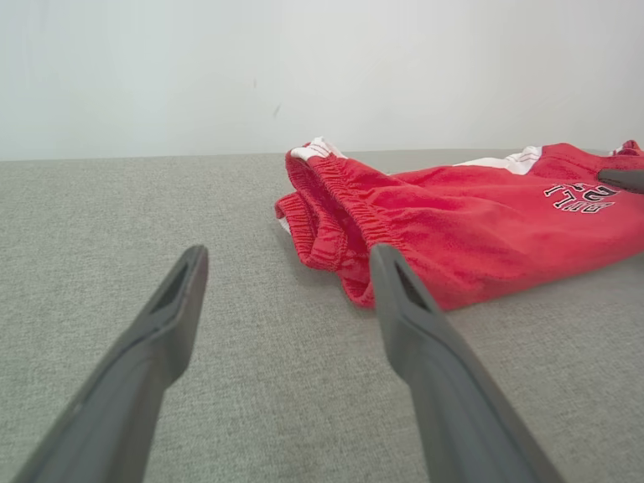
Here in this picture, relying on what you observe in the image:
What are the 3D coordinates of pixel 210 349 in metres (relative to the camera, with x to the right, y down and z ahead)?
(-0.051, 0.049, 0.187)

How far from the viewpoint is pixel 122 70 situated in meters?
0.450

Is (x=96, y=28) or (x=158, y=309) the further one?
(x=96, y=28)

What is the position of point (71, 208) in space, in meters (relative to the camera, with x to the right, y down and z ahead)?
(-0.170, -0.022, 0.262)

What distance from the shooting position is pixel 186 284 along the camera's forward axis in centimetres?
8.6

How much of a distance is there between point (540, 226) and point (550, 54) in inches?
20.48

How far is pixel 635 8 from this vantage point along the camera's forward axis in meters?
0.659

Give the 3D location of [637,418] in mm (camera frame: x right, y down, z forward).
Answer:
(147, 83, 204)

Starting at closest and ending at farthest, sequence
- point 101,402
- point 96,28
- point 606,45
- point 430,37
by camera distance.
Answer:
point 101,402
point 96,28
point 430,37
point 606,45

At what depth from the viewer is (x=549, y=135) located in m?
0.742

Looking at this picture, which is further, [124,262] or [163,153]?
[163,153]

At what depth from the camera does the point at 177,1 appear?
43.3 cm

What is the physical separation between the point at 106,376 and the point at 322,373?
0.436 feet

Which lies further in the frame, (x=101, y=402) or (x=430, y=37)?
(x=430, y=37)

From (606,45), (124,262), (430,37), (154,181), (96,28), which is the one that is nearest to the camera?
(124,262)

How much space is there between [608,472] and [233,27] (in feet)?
1.664

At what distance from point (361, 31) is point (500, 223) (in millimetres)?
383

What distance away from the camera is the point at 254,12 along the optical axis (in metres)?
0.468

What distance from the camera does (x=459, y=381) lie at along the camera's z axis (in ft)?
0.235

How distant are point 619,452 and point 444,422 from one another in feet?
0.567

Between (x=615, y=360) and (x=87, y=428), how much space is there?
0.257m

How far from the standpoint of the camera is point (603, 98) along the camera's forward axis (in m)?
0.741

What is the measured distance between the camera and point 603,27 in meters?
0.658
